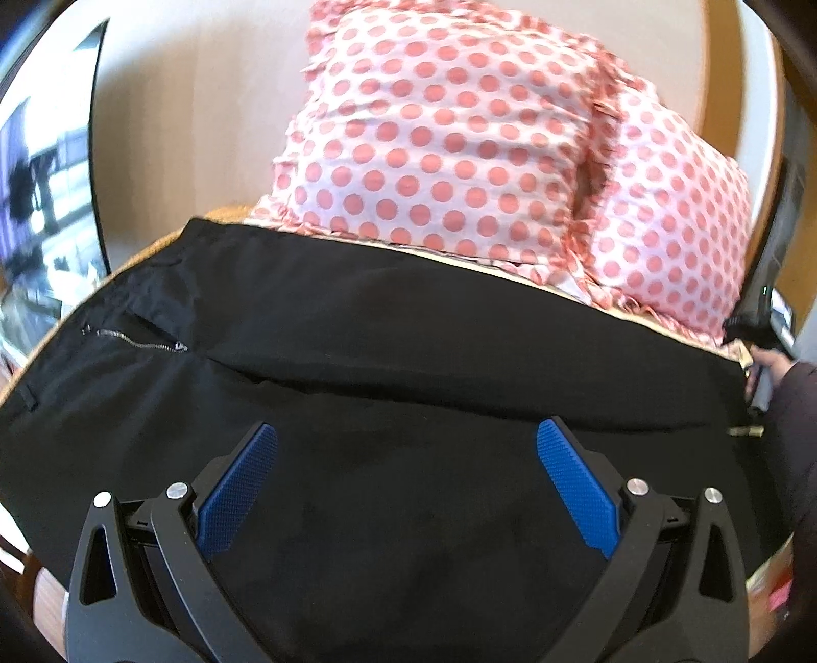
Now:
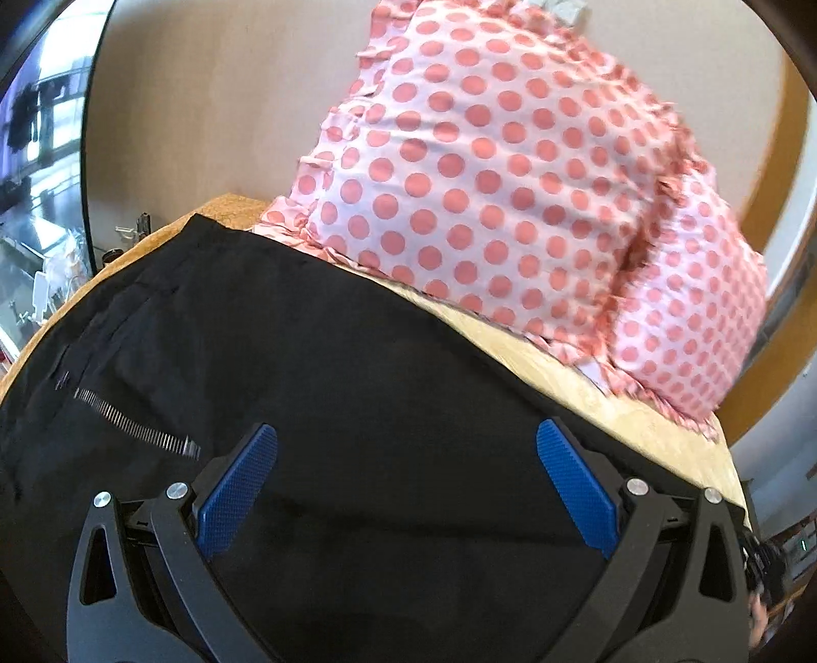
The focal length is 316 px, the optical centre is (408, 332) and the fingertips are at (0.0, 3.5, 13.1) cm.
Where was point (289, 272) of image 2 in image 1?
[269, 242]
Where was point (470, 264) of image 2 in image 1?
[422, 207]
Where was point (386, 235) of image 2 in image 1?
[347, 199]
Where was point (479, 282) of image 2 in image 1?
[434, 221]
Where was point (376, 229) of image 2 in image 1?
[338, 196]
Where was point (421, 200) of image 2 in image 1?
[368, 164]
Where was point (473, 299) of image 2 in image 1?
[433, 238]
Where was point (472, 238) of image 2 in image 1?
[419, 185]
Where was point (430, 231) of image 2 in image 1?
[381, 187]
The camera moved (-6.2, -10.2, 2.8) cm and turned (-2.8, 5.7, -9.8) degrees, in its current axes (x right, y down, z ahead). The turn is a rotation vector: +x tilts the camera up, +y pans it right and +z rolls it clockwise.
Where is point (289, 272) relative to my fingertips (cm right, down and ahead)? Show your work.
Same point in image 1: (269, 242)
Lens distortion: too large to triangulate
Depth by eye ≈ 30.9 cm
Right of the camera ≈ -12.5 cm
Down from the camera ≈ -6.3 cm
From the fingertips = (right, down, depth) - fingertips = (-12.5, -6.3, 30.9) - (0.0, 3.5, 13.1) = (-12.5, -9.8, 17.8) cm
Would the fingertips close on that exact spot? no
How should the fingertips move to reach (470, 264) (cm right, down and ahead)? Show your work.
Same point in image 1: (422, 207)
Lens distortion: too large to triangulate
Depth by eye ≈ 35.4 cm
Right of the camera ≈ 7.1 cm
Down from the camera ≈ -7.8 cm
From the fingertips = (right, down, depth) - fingertips = (7.1, -7.8, 35.4) - (0.0, 3.5, 13.1) = (7.1, -11.3, 22.3) cm
Would the fingertips close on that exact spot? no
